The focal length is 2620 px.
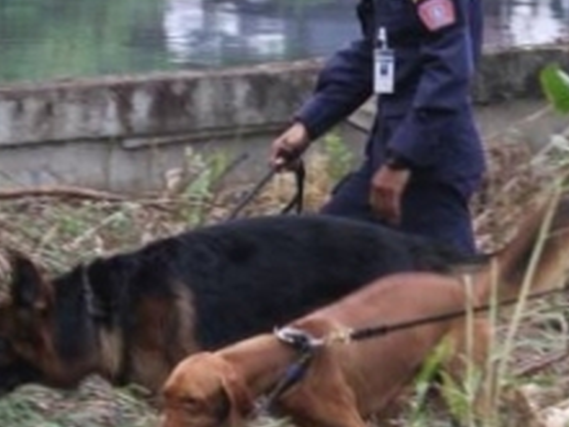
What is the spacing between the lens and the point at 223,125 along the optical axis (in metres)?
11.8

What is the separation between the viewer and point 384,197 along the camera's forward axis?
26.8 feet

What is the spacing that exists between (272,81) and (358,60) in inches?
126

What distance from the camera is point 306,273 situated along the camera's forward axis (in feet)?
24.4

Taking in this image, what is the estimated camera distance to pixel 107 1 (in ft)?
93.6

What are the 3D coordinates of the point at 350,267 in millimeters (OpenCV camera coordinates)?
(187, 154, 7439)

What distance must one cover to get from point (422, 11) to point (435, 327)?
1396 millimetres

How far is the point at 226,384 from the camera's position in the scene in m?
6.58

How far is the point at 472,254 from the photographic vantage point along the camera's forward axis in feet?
25.5

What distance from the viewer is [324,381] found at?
672cm

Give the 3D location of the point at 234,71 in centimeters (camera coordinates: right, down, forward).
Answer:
(-23, -64, 1189)

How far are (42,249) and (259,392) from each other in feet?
9.16

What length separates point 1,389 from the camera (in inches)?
299

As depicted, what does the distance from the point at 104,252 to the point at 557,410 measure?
3.69m

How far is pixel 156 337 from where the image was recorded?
7.39 metres

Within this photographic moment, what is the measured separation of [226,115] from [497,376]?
576 cm

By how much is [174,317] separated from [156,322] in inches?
2.6

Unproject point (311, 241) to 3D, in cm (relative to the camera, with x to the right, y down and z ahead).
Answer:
(8, 8, 748)
